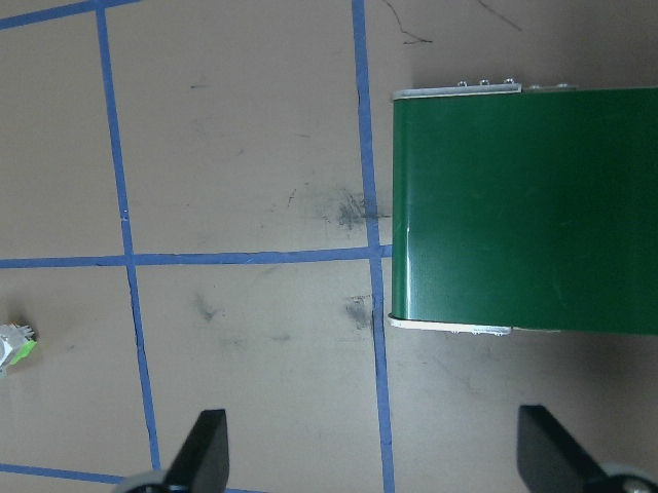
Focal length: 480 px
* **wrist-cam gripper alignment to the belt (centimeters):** right 11.1; up 6.9
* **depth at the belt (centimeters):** 30.3
